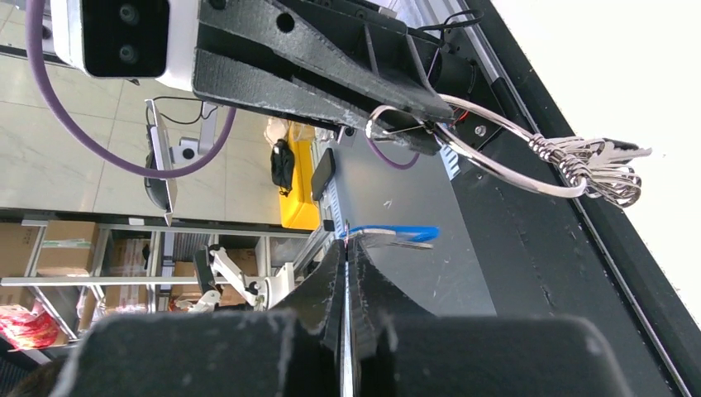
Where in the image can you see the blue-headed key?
(398, 234)

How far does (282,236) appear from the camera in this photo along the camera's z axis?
2836 millimetres

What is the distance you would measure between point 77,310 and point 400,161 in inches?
111.33

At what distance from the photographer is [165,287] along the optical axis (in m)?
2.57

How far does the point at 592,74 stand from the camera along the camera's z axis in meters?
0.33

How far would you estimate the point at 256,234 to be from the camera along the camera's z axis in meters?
2.78

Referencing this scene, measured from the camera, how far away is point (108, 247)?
2480mm

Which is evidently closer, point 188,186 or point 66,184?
point 66,184

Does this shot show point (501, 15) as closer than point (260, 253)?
Yes

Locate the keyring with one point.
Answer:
[496, 158]

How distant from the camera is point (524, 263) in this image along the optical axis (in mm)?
369

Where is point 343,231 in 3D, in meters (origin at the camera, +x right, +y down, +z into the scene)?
(-0.017, 0.066, 0.784)

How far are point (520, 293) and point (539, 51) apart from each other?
10.12 inches

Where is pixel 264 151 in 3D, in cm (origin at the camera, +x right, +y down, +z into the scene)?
(-75.4, -43.2, 308.9)

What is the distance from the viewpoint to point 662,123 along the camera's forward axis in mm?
274

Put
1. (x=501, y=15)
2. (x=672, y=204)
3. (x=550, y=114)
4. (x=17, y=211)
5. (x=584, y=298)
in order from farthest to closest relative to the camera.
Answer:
(x=17, y=211), (x=501, y=15), (x=550, y=114), (x=584, y=298), (x=672, y=204)

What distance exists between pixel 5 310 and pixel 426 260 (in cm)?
276.5

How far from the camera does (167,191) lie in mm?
561

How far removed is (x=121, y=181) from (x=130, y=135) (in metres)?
0.34
